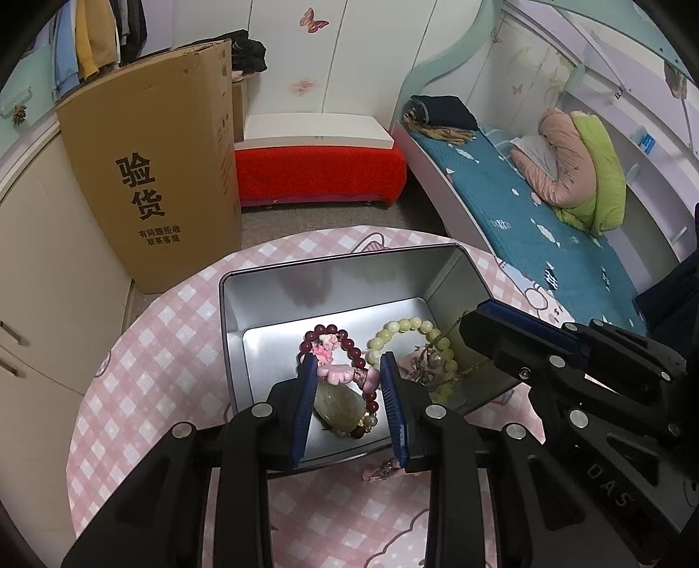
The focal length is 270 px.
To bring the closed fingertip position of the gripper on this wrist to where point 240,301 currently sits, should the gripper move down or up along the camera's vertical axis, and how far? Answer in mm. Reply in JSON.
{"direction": "up", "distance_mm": 30}

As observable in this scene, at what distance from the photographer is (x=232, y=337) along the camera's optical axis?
122 mm

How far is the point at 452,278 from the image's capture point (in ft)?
0.572

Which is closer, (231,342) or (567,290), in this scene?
(231,342)

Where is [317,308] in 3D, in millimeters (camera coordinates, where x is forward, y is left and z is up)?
(178, 22, -10)

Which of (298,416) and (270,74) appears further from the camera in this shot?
(270,74)

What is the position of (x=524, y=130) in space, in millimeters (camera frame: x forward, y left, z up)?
(1333, -1196, 1123)

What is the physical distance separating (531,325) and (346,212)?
4.201ft

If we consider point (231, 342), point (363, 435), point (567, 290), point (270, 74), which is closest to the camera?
point (231, 342)

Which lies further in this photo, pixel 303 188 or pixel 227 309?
pixel 303 188

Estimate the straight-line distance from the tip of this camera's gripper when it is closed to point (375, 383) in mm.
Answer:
37

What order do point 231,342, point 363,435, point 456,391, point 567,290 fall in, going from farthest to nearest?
1. point 567,290
2. point 456,391
3. point 363,435
4. point 231,342

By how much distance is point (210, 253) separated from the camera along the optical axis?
813mm

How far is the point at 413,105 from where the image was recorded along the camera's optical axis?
1.049 m

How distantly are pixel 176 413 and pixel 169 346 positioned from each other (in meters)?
0.048

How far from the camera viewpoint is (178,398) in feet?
0.464

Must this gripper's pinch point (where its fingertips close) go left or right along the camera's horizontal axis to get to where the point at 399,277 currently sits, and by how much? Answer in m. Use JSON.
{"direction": "right", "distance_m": 0.032}

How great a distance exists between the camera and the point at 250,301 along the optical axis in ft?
0.472

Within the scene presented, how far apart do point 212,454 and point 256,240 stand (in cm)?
115.4

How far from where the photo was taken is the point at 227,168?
0.708 metres

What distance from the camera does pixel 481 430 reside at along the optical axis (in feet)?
0.233

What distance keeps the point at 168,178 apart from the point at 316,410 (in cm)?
70.4

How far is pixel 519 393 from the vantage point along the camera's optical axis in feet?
0.606

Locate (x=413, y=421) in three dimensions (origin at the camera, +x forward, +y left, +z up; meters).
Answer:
(0.077, -0.020, -0.040)

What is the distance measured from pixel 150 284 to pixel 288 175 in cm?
71.7

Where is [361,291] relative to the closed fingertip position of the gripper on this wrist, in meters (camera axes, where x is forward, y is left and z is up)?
(0.045, -0.007, 0.036)

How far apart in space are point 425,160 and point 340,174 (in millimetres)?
376
